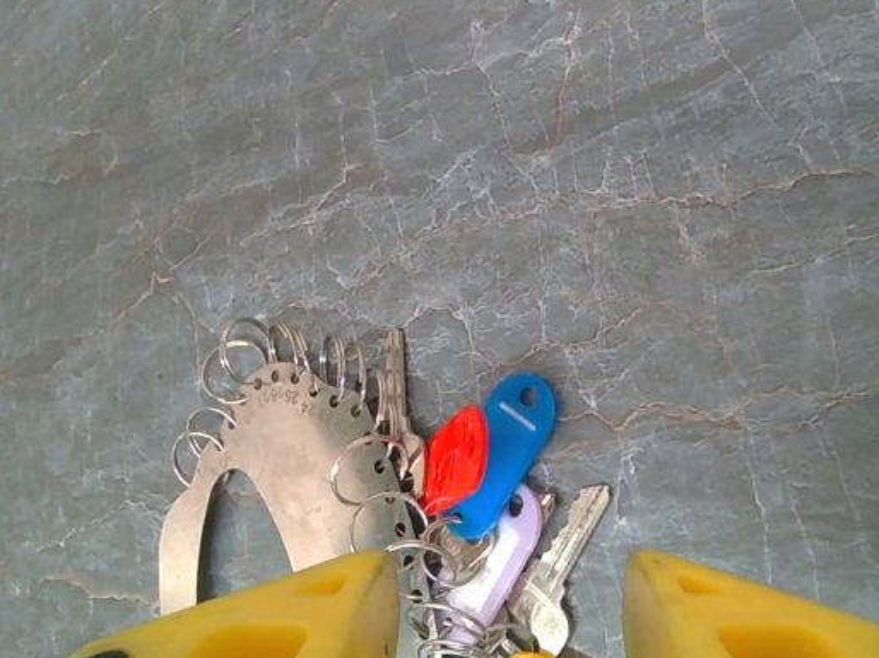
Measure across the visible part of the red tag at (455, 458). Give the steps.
True size: about 2.5 cm
Edges: (453, 504), (458, 410)
Size in the image = sqrt((458 - 453)^2 + (504 - 410)^2) = 94 px
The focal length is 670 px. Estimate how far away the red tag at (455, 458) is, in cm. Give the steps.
Depth = focal length * true size / size in the image = 670 * 2.5 / 94 = 17.8 cm
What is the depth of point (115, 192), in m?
0.295
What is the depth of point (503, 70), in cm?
20.3
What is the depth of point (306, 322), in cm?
23.0
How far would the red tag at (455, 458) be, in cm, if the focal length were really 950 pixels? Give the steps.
Depth = focal length * true size / size in the image = 950 * 2.5 / 94 = 25.3 cm
